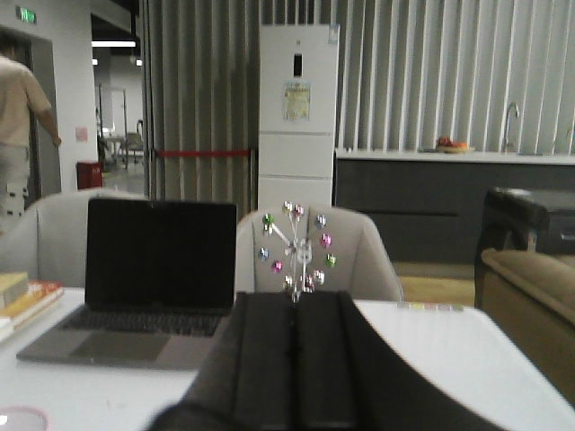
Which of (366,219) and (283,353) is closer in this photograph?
(283,353)

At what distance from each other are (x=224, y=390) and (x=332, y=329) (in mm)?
29

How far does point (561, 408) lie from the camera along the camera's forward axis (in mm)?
592

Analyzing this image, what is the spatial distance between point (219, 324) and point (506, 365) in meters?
0.478

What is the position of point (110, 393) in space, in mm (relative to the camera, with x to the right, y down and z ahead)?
(-232, 252, 597)

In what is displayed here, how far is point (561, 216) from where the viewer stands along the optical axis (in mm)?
1667

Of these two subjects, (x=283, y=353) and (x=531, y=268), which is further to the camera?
(x=531, y=268)

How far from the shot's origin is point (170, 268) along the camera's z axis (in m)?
0.876

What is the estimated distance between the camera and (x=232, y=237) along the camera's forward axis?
33.99 inches

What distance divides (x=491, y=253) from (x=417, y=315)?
3.168ft

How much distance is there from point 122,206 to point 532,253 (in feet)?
4.543

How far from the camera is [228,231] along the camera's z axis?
86.3cm

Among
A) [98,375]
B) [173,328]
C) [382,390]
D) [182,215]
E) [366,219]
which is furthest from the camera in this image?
[366,219]

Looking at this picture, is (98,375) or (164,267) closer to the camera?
(98,375)

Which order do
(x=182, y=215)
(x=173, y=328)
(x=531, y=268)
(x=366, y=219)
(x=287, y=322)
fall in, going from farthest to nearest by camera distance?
(x=531, y=268) > (x=366, y=219) > (x=182, y=215) > (x=173, y=328) > (x=287, y=322)

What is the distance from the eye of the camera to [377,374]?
80mm

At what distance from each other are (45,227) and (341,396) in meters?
1.375

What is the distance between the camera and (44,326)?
0.795 metres

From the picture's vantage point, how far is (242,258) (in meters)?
1.049

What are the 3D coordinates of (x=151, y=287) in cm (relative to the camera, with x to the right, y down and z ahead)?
(-26.4, 16.4, 88.1)

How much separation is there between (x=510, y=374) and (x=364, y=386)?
713 mm

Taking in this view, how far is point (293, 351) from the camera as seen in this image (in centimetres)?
9.0

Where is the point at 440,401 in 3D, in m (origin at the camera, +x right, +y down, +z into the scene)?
(0.026, 0.032, 0.073)
